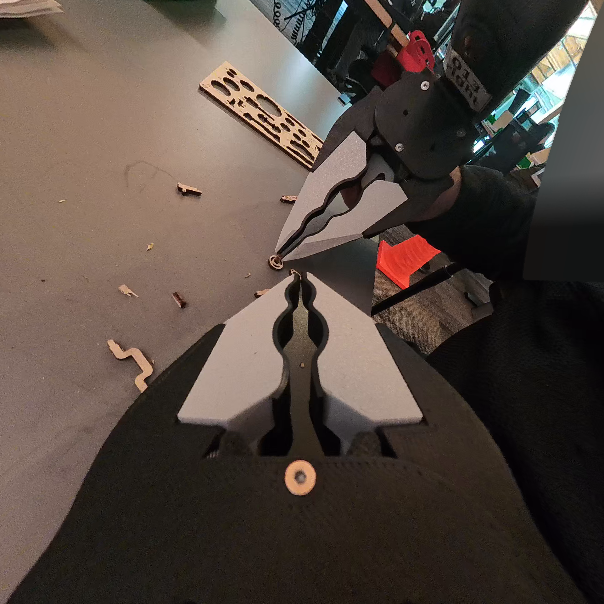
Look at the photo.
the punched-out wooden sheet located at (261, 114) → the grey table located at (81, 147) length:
8 inches.
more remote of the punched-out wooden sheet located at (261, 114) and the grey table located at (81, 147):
The punched-out wooden sheet.
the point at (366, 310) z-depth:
10 inches.
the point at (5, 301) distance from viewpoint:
4 inches.
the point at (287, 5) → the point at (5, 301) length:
176 inches.
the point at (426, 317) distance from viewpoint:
69 inches.
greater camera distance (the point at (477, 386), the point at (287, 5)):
The point at (287, 5).
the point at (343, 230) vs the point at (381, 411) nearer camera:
The point at (381, 411).
